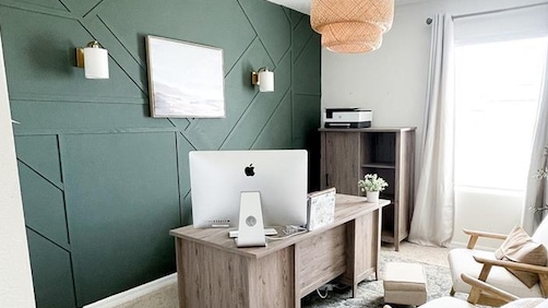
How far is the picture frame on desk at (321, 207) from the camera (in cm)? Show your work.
Edges: (320, 190), (320, 228)
True size ≈ 25.3 cm
Apparent size = 228 − 190 = 38 px
Focal length ≈ 390 px
Depth = focal length × true size ÷ apparent size = 390 × 25.3 ÷ 38 = 259.7 cm
